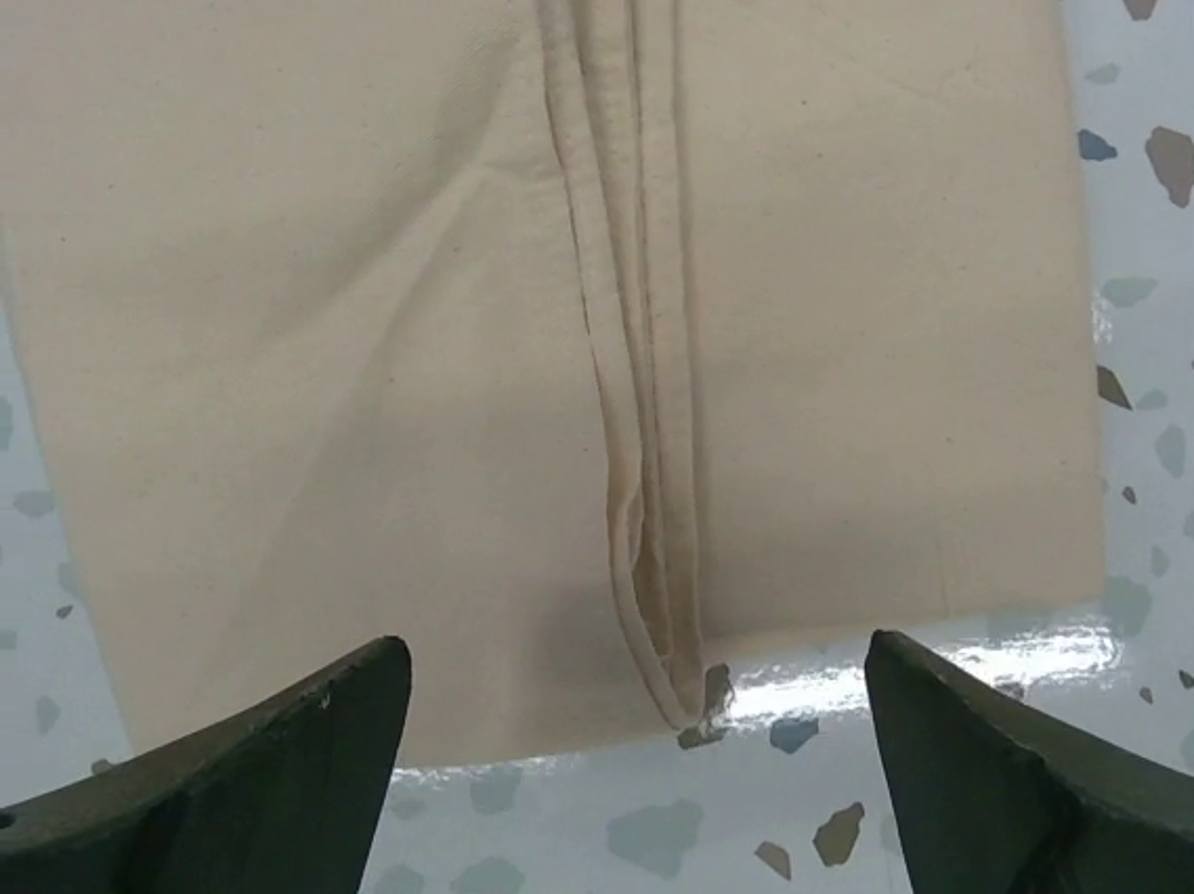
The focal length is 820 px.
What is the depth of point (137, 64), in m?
0.212
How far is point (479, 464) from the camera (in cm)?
22.0
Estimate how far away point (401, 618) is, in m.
0.226
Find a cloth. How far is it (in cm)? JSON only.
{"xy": [594, 347], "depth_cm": 21.5}
